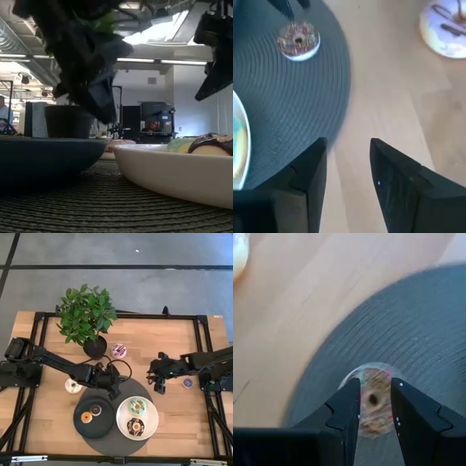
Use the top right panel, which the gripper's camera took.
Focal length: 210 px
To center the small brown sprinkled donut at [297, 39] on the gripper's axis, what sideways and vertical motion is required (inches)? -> left by 2.0 inches, up by 2.1 inches
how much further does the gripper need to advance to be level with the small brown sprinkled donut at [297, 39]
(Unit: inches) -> ~6.5 inches
